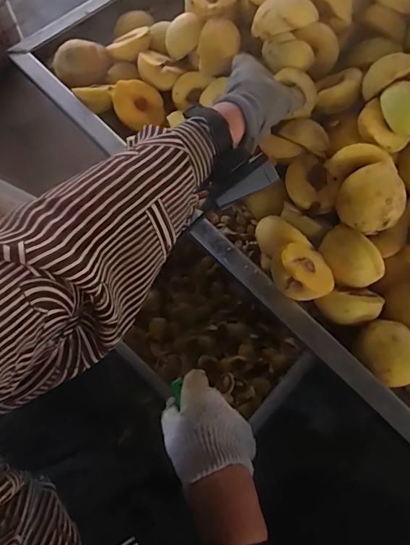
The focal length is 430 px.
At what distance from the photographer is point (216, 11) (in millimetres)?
560

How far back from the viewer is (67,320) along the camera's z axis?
0.316m

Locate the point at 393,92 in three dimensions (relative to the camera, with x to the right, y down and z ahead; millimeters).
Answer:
(211, -205, 485)

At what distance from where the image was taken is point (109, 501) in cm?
41.1

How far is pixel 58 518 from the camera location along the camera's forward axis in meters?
0.318

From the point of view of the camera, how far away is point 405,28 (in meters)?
0.538

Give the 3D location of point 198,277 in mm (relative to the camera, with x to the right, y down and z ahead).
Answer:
(-15, 7, 823)

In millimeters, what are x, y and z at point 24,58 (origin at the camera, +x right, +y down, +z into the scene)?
(-264, -313, 602)

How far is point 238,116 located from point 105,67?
31.5cm

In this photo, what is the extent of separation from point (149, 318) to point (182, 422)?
333 mm

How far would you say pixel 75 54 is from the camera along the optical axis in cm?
60.5

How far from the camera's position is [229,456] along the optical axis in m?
0.410

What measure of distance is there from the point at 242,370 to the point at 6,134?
950 mm

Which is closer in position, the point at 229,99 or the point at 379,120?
the point at 229,99

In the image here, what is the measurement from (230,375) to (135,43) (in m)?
0.532

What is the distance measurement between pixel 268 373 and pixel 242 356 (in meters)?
0.057

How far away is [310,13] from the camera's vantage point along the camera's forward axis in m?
0.515

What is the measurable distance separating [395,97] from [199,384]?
386 millimetres

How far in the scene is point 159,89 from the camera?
61.7cm
